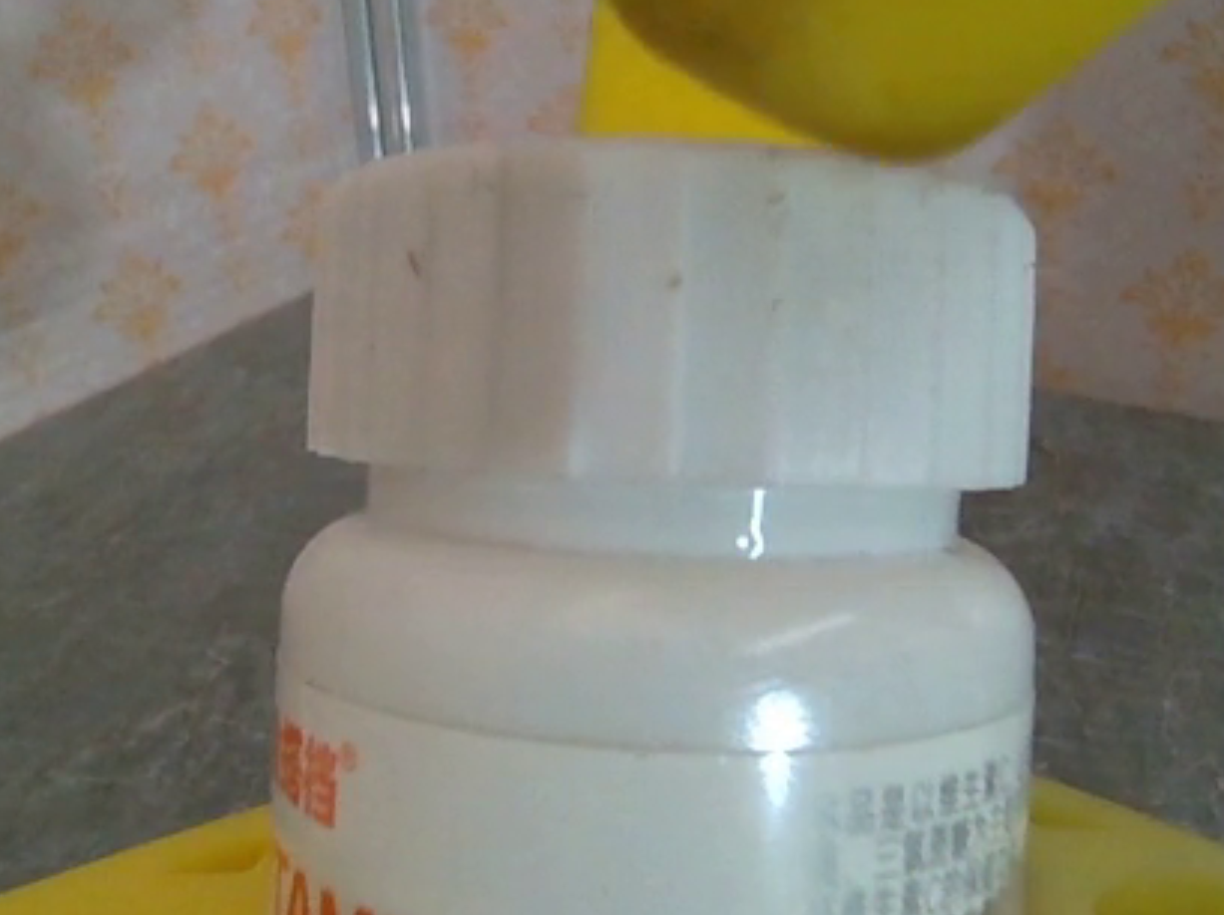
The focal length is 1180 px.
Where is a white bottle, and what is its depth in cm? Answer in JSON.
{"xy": [656, 686], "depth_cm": 5.0}
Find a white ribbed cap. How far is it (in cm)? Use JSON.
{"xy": [704, 312], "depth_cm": 5.1}
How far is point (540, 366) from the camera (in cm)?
5.2
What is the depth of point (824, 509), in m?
0.055
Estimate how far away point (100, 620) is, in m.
0.424
